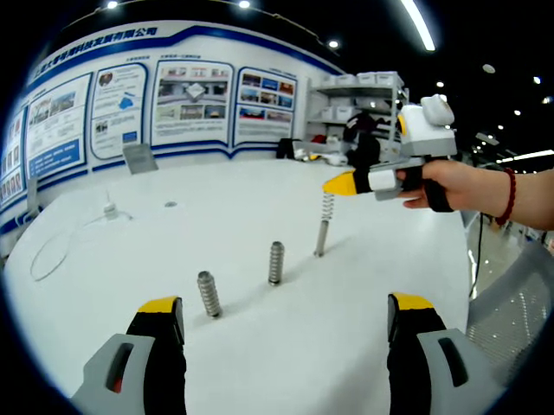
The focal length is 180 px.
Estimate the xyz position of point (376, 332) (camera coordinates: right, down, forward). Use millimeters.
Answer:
(101, 128, 145)

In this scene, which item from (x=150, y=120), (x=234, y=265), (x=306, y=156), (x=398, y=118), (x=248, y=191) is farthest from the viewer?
(x=150, y=120)

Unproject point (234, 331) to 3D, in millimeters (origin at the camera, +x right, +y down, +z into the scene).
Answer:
(-47, 116, 146)

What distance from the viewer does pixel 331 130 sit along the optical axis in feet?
9.425

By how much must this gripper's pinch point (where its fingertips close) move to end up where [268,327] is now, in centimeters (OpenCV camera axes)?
(-1.7, 5.6, 4.1)

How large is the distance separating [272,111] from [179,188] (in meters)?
2.208

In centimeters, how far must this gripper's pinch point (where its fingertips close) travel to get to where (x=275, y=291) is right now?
9.5

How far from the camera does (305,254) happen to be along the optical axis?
0.278 m

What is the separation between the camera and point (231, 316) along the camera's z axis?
163 millimetres

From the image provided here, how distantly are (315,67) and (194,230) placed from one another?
3.282 meters

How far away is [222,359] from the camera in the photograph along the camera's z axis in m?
0.116

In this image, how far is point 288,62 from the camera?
2055 mm

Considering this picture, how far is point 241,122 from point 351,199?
6.686ft

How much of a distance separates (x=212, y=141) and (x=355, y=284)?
221.3cm

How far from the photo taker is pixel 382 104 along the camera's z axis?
9.018ft

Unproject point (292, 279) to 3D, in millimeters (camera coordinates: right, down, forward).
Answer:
(13, 87, 225)

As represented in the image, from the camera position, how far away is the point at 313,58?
7.344ft

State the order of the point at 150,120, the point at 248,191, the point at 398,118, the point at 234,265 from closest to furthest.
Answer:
the point at 398,118, the point at 234,265, the point at 248,191, the point at 150,120

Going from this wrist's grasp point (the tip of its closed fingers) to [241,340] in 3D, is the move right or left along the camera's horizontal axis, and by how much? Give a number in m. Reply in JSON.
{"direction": "left", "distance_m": 0.042}

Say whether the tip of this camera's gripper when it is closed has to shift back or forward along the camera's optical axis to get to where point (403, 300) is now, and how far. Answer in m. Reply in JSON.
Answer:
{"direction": "back", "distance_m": 0.034}

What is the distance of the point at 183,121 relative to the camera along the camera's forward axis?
5.426ft

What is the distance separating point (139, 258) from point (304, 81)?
3.076 meters

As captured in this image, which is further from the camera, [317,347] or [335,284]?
[335,284]

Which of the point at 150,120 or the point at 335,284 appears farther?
the point at 150,120

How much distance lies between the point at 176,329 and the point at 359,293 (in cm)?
20.7

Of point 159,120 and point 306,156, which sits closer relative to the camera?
point 306,156

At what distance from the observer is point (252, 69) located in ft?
6.009
